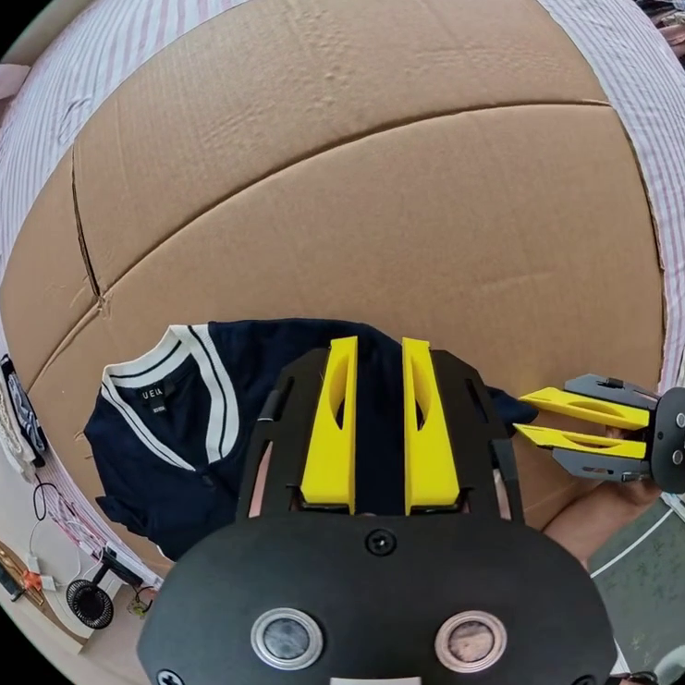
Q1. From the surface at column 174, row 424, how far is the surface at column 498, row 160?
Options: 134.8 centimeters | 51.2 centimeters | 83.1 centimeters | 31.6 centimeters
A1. 51.2 centimeters

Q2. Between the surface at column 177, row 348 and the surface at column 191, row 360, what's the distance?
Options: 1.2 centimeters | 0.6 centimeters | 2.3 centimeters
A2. 2.3 centimeters

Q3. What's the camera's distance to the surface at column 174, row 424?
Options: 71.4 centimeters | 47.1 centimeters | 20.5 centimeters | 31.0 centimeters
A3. 31.0 centimeters

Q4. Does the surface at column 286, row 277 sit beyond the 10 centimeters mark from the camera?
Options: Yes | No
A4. Yes

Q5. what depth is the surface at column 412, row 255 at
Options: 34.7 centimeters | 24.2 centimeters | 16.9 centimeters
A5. 24.2 centimeters

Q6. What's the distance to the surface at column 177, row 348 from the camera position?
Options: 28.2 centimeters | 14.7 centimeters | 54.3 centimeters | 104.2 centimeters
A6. 28.2 centimeters

